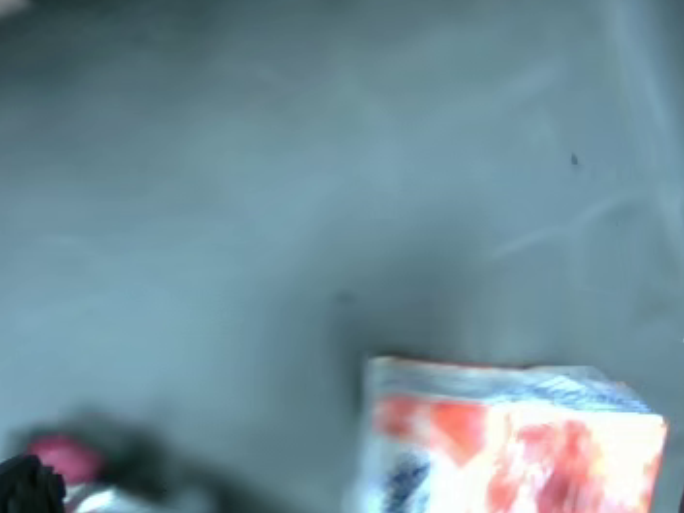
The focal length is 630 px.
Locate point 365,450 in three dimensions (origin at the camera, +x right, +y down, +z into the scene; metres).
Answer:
(0.007, 0.058, 0.185)

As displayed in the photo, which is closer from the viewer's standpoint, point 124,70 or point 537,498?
point 124,70

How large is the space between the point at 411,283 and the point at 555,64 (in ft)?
0.24

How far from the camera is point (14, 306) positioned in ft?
0.58

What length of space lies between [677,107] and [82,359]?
6.95 inches

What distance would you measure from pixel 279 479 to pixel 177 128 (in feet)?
0.34

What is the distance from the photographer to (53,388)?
0.588ft

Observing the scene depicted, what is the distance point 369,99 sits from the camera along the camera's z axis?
0.559 ft

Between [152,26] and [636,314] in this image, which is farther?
[636,314]

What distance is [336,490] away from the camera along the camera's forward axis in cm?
18.7

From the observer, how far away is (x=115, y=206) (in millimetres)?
172

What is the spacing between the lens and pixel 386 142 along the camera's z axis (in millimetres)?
173

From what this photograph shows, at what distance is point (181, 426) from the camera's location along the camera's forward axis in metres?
0.18

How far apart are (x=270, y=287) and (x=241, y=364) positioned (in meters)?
0.02

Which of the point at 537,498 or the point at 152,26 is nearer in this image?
the point at 152,26

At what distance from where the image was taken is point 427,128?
0.566 feet

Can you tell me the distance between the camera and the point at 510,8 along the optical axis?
166mm

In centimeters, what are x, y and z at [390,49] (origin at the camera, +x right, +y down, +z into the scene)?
(1.3, -5.5, 16.8)

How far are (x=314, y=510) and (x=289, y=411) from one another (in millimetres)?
32

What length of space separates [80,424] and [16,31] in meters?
0.11

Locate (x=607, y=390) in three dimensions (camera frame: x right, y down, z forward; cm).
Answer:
(8.1, 4.1, 18.6)
